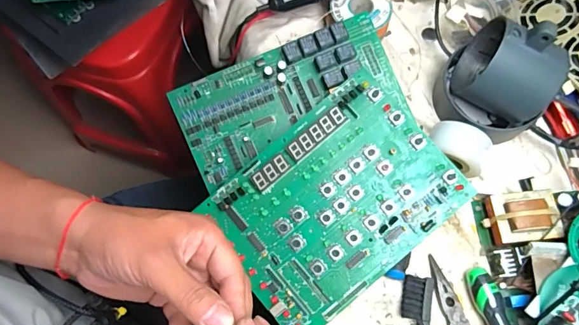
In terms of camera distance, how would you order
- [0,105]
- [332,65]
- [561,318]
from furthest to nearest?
[0,105] → [332,65] → [561,318]

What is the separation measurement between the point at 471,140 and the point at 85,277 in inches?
13.83

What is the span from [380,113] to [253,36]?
19.0 centimetres

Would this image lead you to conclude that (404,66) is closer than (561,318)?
No

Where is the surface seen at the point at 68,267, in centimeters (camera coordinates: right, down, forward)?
(-15.8, 7.5, 29.9)

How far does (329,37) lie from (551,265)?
29.9 centimetres

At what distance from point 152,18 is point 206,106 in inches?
15.26

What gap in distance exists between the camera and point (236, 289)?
0.293 meters

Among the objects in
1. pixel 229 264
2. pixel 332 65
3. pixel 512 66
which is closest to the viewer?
pixel 229 264

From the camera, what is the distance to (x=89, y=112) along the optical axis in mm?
1111

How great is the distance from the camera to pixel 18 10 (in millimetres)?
662

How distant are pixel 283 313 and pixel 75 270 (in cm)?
18.1

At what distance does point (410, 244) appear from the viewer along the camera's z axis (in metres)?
0.388

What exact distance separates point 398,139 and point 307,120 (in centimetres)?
8.8

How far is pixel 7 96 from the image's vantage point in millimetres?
1206

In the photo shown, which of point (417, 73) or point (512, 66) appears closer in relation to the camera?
point (512, 66)

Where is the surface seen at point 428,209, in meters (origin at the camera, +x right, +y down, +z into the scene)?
(0.128, 0.044, 0.390)

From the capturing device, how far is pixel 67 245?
0.289m

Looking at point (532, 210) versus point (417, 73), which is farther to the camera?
point (417, 73)

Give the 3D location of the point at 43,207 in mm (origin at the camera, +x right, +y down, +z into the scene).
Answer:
(-170, 31, 291)

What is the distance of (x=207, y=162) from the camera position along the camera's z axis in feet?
1.426

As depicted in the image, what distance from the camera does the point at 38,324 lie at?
0.323 meters

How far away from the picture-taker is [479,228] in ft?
1.412
